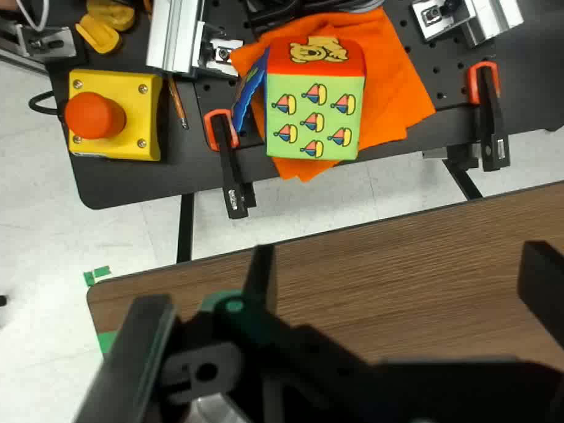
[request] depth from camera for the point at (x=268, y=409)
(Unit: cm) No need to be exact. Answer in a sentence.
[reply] From the lens, the point at (x=268, y=409) is about 10cm away.
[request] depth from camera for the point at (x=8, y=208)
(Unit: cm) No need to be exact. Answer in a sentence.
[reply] From the lens, the point at (x=8, y=208) is about 125cm away.
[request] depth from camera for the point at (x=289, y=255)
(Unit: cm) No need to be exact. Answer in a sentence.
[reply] From the lens, the point at (x=289, y=255) is about 52cm away.
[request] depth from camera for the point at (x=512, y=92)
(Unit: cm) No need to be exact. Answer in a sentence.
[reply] From the lens, the point at (x=512, y=92) is about 47cm away.
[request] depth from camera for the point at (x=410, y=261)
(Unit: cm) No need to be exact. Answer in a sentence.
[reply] From the lens, the point at (x=410, y=261) is about 52cm away.
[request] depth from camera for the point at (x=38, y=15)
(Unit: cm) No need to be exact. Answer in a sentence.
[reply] From the lens, the point at (x=38, y=15) is about 47cm away.
